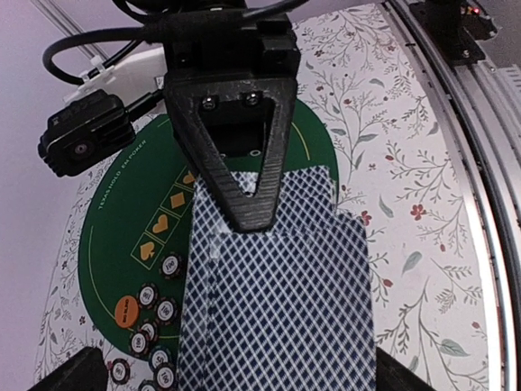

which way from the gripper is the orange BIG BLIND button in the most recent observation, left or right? left
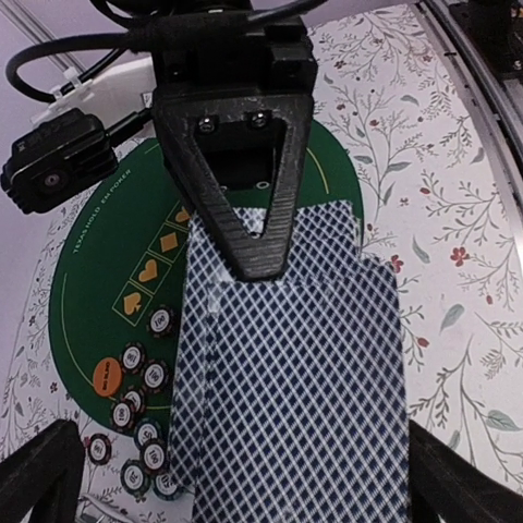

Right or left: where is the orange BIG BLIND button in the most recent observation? left
